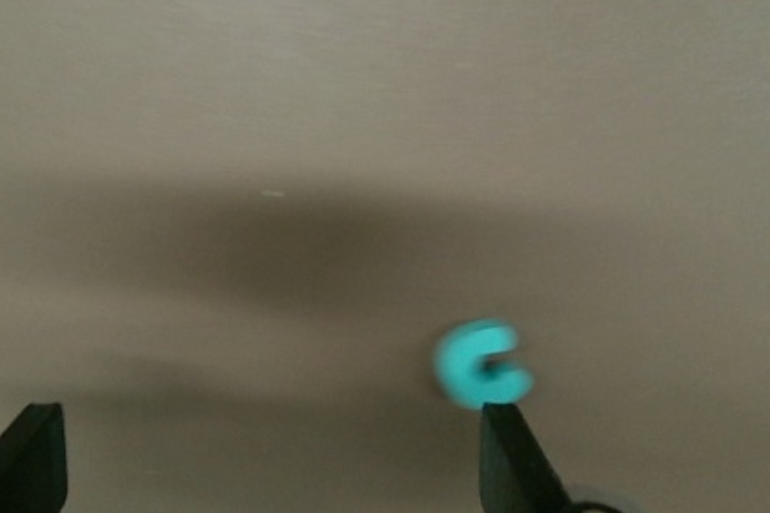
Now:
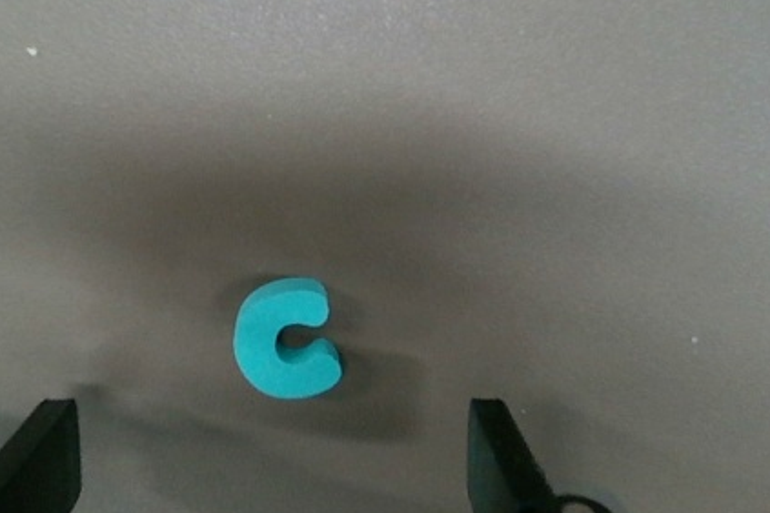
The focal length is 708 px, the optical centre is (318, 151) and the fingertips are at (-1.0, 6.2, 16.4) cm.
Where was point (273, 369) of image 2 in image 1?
[472, 385]
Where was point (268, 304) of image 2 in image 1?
[468, 340]
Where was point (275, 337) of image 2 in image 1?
[474, 362]
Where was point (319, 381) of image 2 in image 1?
[507, 394]
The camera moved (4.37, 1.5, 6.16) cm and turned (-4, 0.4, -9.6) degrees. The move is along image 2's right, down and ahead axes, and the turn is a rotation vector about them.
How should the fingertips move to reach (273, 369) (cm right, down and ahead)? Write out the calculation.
Match in image 1: (472, 385)
Lens distortion: small
Corrected for the turn = (472, 385) rotated by (4, -0.4, 9.6) degrees = (427, 353)
Shift in x = 427 − 273 = 154 px
Pixels from centre = 427 − 318 = 109 px
Depth = (focal length × move right − pixels from centre × move ahead) / shift = (708 × 4.37 − 109 × 6.16) / 154 = (3093.96 − 671.44) / 154 = 2422.52 / 154 = 15.7 cm
Right of the camera = (x − centre x) × depth / focal length = (273 − 318) × 15.7 / 708 = -1.0 cm
Down from the camera = (y − centre y) × depth / focal length = (369 − 151) × 15.7 / 708 = 4.8 cm
From the fingertips = (right, down, depth) − fingertips = (-1.0, 4.8, 15.7) − (-1.0, 6.2, 16.4) = (0.0, -1.4, -0.7) cm
Between the fingers? maybe
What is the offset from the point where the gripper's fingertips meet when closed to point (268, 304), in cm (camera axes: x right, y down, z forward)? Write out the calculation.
Match in image 1: (468, 340)
Lens distortion: small
Corrected for the turn = (468, 340) rotated by (4, -0.4, 9.6) degrees = (431, 309)
Shift in x = 431 − 268 = 163 px
Pixels from centre = 431 − 318 = 113 px
Depth = (focal length × move right − pixels from centre × move ahead) / shift = (708 × 4.37 − 113 × 6.16) / 163 = (3093.96 − 696.08) / 163 = 2397.88 / 163 = 14.7 cm
Right of the camera = (x − centre x) × depth / focal length = (268 − 318) × 14.7 / 708 = -1.0 cm
Down from the camera = (y − centre y) × depth / focal length = (304 − 151) × 14.7 / 708 = 3.2 cm
From the fingertips = (right, down, depth) − fingertips = (-1.0, 3.2, 14.7) − (-1.0, 6.2, 16.4) = (0.0, -3.0, -1.7) cm
Between the fingers? no
